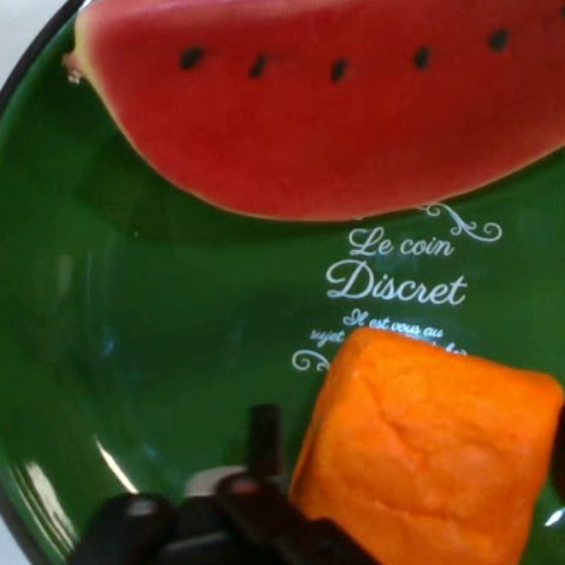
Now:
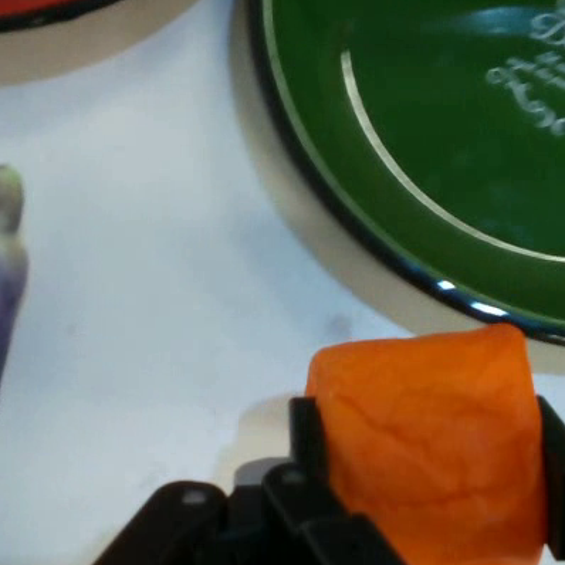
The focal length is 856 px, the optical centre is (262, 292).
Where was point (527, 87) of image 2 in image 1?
hidden
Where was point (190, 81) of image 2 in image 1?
out of view
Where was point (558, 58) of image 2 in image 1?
[368, 315]
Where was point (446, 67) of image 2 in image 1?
[242, 367]
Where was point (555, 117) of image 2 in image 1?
hidden
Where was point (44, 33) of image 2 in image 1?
out of view
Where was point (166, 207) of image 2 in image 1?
out of view
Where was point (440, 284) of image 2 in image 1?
out of view
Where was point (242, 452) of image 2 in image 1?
out of view
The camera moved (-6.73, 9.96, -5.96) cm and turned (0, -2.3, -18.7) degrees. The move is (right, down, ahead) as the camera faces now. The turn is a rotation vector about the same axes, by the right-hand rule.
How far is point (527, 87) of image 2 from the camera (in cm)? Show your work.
Same point in image 1: hidden, so can't triangulate
Estimated depth: about 30.2 cm
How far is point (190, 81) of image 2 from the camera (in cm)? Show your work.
Same point in image 1: out of view, so can't triangulate
Estimated depth: about 30.4 cm
